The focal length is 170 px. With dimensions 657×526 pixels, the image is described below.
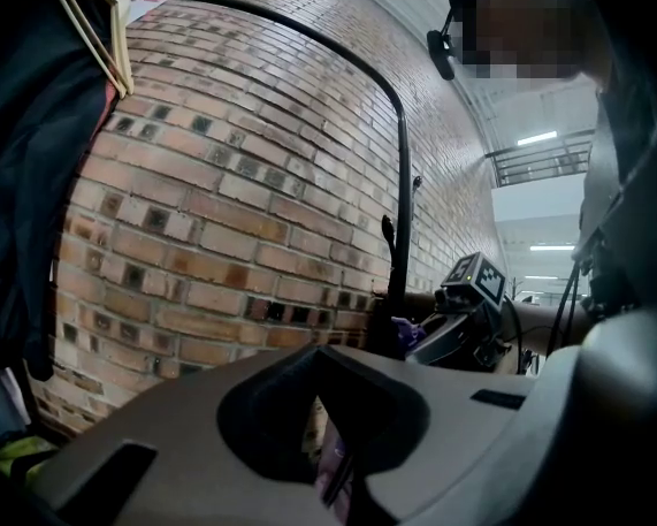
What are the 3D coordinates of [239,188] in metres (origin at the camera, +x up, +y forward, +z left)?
(0.167, 0.339, 0.196)

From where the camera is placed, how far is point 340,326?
0.50 metres

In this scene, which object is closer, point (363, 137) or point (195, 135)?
point (195, 135)

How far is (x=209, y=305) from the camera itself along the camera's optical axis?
31.3 cm

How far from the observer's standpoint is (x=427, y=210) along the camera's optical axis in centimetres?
79.2

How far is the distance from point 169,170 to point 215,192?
11.5 cm

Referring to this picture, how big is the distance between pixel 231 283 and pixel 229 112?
423mm

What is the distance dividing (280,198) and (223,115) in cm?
26.2

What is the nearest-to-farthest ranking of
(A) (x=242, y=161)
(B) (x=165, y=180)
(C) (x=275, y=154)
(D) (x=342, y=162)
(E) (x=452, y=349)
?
(E) (x=452, y=349)
(B) (x=165, y=180)
(A) (x=242, y=161)
(C) (x=275, y=154)
(D) (x=342, y=162)

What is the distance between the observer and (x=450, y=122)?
1.27 meters

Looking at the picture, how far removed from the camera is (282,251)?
0.40 metres

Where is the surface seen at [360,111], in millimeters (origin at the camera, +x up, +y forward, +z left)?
(594, 547, -136)

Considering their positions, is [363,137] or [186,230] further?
[363,137]

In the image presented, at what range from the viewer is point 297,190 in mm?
416

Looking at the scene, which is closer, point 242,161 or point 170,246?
point 170,246

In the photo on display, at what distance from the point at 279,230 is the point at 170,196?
0.25 metres

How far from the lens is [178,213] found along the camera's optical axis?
273 millimetres

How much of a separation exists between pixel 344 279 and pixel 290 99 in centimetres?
56.6

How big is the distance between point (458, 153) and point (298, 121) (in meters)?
1.67

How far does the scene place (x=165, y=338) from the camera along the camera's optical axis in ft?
0.84

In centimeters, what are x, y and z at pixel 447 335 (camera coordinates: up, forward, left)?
(-9.4, 19.5, -15.3)

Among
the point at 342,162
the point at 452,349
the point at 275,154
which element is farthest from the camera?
the point at 342,162

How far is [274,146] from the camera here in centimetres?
37.7
